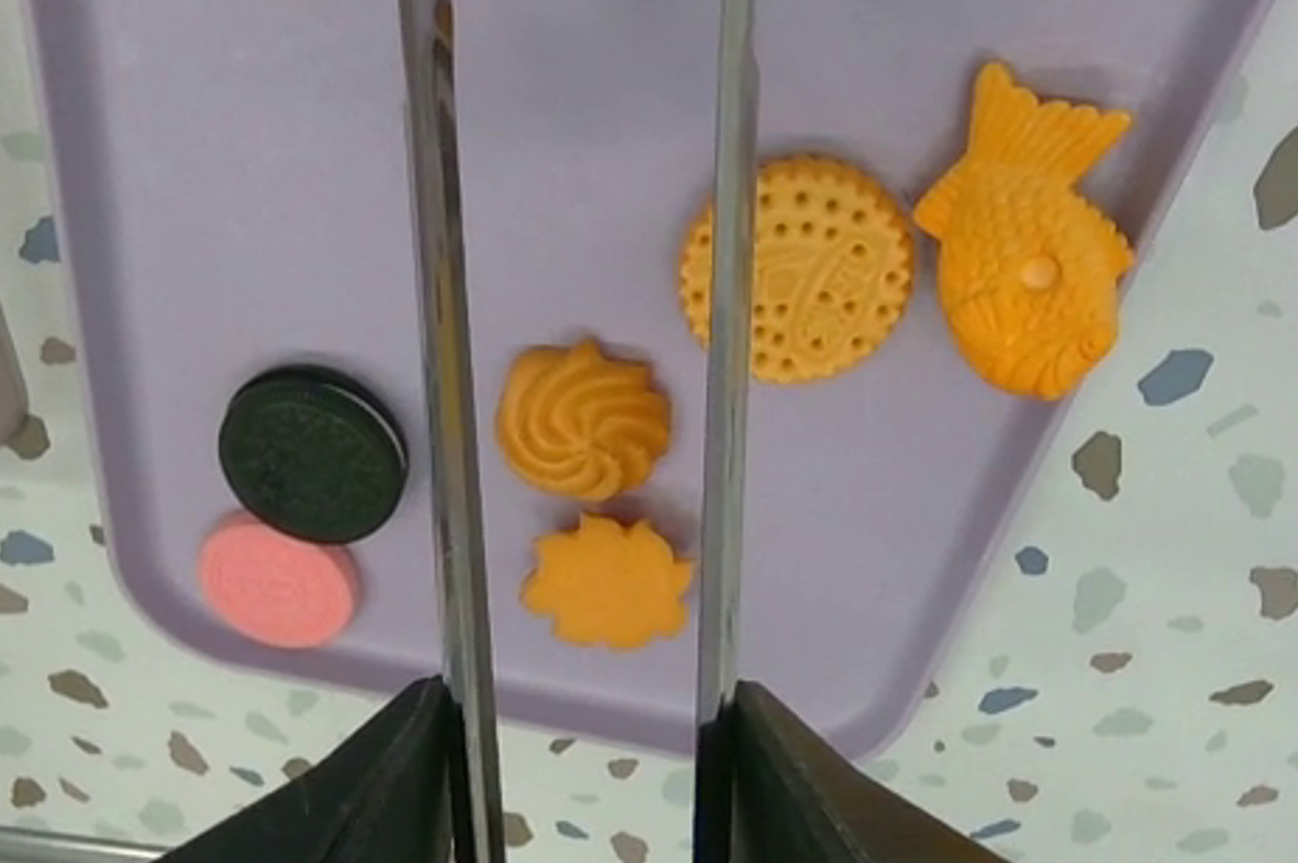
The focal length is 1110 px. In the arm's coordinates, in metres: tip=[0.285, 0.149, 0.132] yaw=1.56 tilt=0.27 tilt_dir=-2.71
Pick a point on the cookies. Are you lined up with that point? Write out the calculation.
Cookies: pixel (800, 267)
Spot straight below the gripper: (658, 335)
Offset right in the picture ≈ 0.030 m
Offset up in the picture ≈ 0.021 m
Picture right, in the arm's axes = (cos(yaw), sin(yaw)) = (cos(1.56), sin(1.56)) = (0.011, 1.000)
Picture up, in the arm's axes = (-sin(yaw), cos(yaw)) = (-1.000, 0.011)
Move = offset right × picture right + offset up × picture up = 0.030 × (0.011, 1.000) + 0.021 × (-1.000, 0.011) = (-0.021, 0.030) m
Goal = tip + move = (0.285, 0.149) + (-0.021, 0.030) = (0.264, 0.179) m
Distance to move = √((-0.021)² + 0.030²) = 0.037 m
Lined up (within 0.02 m)? 0.037 ≥ 0.02, so no
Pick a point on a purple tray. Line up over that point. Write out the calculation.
Purple tray: pixel (239, 163)
Spot straight below the gripper: (658, 335)
Offset right in the picture ≈ -0.089 m
Offset up in the picture ≈ 0.035 m
Picture right, in the arm's axes = (cos(yaw), sin(yaw)) = (cos(1.56), sin(1.56)) = (0.011, 1.000)
Picture up, in the arm's axes = (-sin(yaw), cos(yaw)) = (-1.000, 0.011)
Move = offset right × picture right + offset up × picture up = -0.089 × (0.011, 1.000) + 0.035 × (-1.000, 0.011) = (-0.036, -0.089) m
Goal = tip + move = (0.285, 0.149) + (-0.036, -0.089) = (0.249, 0.060) m
Distance to move = √((-0.036)² + (-0.089)²) = 0.096 m
Already lined up (within 0.02 m)? 0.096 ≥ 0.02, so no
